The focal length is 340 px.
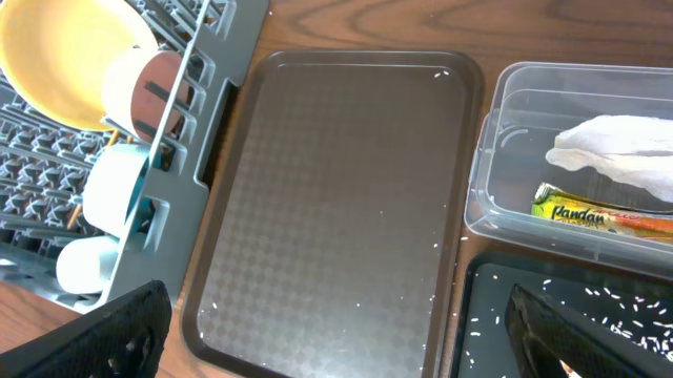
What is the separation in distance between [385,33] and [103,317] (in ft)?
1.479

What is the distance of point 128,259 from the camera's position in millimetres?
365

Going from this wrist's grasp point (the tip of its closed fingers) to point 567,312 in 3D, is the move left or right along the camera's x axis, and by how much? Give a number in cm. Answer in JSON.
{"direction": "right", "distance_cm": 5.1}

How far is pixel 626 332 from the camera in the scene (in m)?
0.289

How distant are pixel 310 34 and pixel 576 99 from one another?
1.105 feet

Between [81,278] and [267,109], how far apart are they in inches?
11.47

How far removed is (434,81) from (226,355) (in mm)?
404

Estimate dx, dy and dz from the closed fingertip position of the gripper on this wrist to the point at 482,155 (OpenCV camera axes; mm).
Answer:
(118, -60, 175)

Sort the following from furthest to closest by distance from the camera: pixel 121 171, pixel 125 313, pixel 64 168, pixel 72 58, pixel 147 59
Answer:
1. pixel 64 168
2. pixel 72 58
3. pixel 147 59
4. pixel 121 171
5. pixel 125 313

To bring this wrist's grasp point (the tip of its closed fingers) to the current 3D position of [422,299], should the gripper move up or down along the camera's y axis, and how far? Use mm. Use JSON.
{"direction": "down", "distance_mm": 79}

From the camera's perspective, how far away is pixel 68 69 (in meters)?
0.425

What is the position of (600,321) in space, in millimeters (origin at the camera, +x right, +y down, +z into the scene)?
(234, 118, 296)

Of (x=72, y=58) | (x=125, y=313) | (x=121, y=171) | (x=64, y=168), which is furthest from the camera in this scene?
(x=64, y=168)

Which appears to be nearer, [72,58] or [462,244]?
[462,244]

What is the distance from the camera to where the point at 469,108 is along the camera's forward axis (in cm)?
38.2

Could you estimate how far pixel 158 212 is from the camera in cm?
40.2

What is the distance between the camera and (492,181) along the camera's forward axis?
352 mm

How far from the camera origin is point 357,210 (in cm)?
39.2

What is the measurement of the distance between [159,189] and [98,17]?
0.823 feet

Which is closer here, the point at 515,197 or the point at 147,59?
the point at 515,197

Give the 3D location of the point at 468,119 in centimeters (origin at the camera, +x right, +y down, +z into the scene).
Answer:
(15.1, -7.6, 37.9)

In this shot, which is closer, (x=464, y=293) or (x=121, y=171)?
(x=464, y=293)

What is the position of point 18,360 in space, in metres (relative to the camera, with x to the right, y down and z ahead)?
(-0.056, 0.031, 0.060)

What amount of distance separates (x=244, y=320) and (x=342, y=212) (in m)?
0.171

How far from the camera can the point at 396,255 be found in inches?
14.37

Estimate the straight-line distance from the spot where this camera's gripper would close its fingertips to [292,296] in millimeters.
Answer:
311

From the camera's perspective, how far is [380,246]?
373 mm
